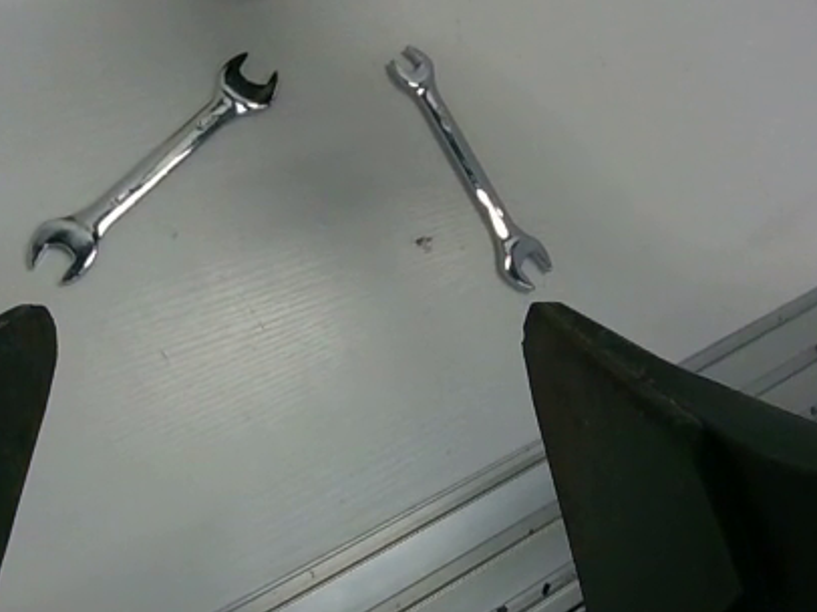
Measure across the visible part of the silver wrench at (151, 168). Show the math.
Real span ≈ 12.4 cm
Endpoints: (64, 248), (247, 81)
Apparent span = √((247 - 64)² + (248 - 81)²) = 248 px
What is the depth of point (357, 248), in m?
0.397
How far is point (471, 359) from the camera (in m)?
0.398
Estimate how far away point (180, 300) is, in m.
0.361
